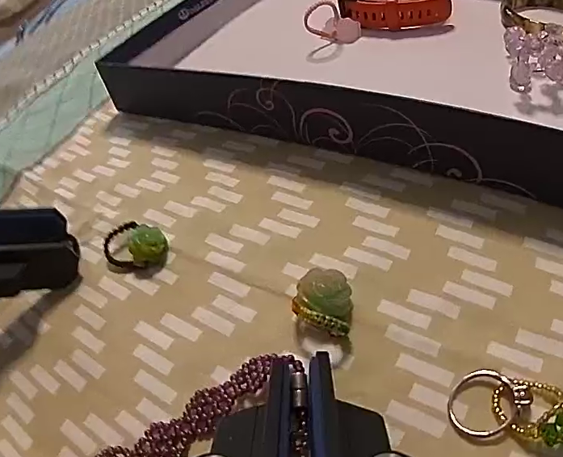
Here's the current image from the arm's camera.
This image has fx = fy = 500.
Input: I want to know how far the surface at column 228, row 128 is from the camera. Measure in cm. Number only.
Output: 22.6
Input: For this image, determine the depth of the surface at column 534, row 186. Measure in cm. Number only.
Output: 15.2
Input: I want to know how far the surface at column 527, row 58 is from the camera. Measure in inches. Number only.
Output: 8.2
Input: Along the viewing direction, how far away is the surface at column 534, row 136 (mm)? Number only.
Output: 139
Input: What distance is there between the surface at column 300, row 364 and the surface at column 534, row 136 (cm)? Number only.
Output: 10.0
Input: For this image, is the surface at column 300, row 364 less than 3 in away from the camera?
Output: No.
